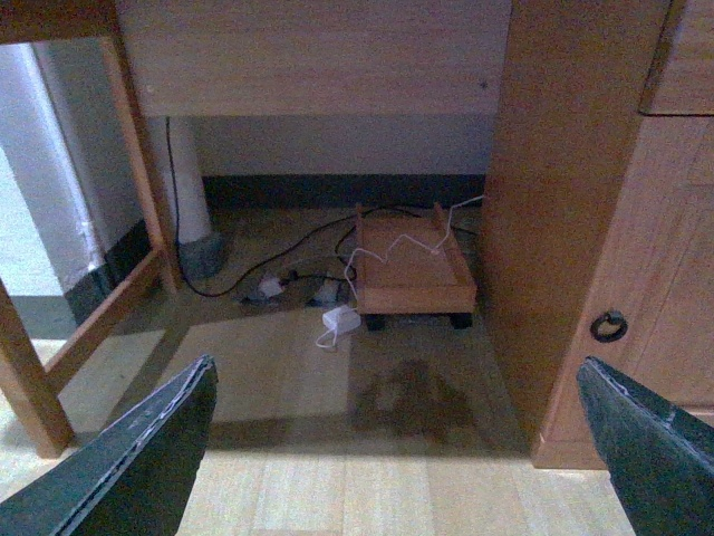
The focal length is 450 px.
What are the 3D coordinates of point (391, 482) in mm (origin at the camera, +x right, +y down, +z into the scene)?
(50, 313, 661)

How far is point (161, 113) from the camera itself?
84.5 cm

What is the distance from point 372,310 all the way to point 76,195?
26.09 inches

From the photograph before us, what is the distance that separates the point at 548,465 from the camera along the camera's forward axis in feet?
2.220

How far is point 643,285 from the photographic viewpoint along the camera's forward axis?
490 mm

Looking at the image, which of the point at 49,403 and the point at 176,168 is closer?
the point at 49,403

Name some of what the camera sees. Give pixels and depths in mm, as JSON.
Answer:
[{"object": "small white adapter", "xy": [340, 319], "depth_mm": 959}, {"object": "cabinet door", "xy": [658, 280], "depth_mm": 488}, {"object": "low wooden platform", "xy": [413, 274], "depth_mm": 1050}]

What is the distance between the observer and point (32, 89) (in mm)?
815

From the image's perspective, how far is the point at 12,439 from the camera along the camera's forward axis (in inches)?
28.18

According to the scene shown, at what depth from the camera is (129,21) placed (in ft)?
2.545

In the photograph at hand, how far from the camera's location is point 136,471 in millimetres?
70

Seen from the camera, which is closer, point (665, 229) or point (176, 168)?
point (665, 229)

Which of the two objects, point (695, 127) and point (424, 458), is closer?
point (695, 127)

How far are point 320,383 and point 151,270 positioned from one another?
494 mm

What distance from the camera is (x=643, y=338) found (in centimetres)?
53.4

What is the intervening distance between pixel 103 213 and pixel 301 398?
0.624 metres

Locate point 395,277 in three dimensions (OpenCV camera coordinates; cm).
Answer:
(8.9, 0.9, 103.8)

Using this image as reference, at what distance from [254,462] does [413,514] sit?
0.254m
